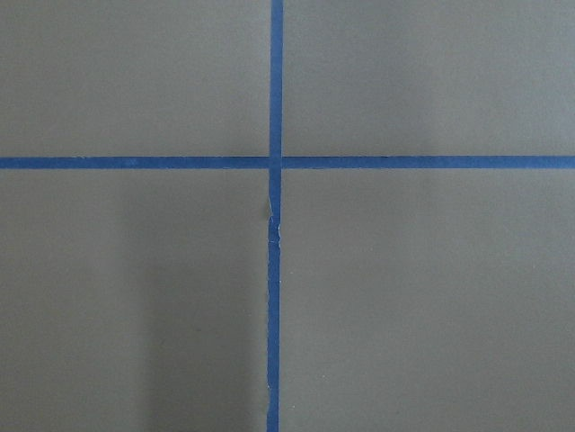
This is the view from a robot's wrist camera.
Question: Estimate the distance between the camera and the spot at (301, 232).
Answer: Around 34.3cm

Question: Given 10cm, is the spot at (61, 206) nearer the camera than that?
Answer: No

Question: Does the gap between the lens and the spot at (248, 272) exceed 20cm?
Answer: Yes

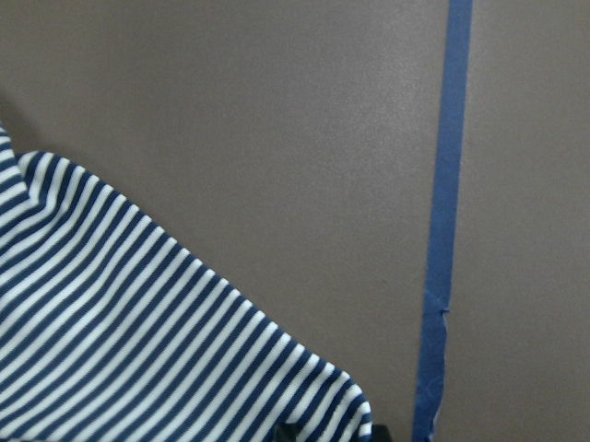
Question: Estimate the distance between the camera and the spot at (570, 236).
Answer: Around 16.9cm

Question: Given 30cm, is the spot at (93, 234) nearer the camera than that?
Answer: Yes

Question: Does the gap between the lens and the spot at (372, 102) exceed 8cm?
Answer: Yes

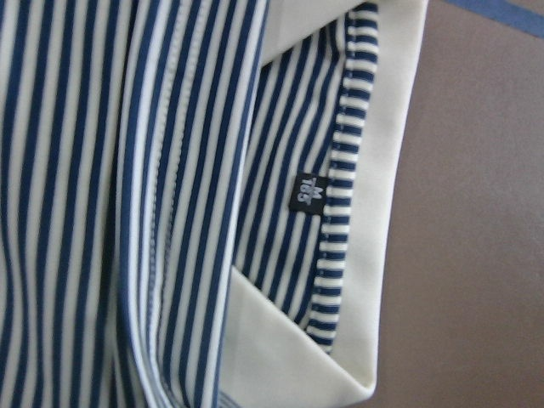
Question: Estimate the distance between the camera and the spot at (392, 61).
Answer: Around 14.6cm

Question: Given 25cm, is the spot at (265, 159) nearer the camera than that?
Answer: Yes

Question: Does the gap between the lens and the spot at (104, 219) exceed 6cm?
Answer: Yes

